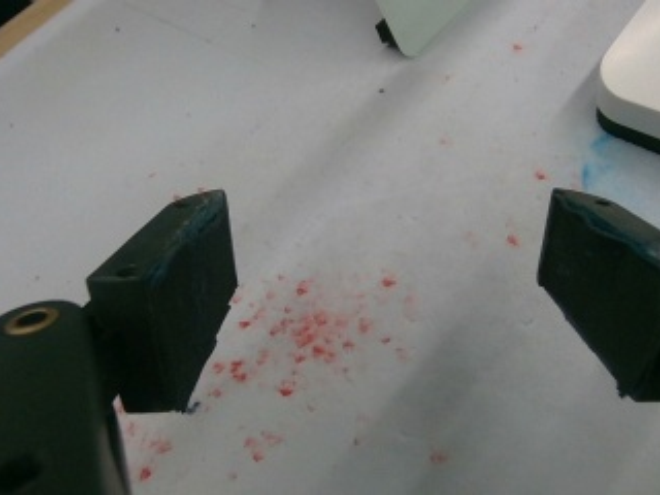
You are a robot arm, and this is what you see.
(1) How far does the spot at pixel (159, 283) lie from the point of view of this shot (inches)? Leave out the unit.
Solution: 2.9
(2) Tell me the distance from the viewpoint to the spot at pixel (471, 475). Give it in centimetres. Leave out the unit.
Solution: 12.3
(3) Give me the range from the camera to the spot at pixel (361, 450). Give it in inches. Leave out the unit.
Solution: 5.3
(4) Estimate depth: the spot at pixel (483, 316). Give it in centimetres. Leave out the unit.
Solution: 14.3
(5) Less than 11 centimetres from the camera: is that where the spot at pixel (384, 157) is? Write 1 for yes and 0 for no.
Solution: 0
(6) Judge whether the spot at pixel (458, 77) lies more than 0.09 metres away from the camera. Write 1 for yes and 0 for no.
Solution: 1
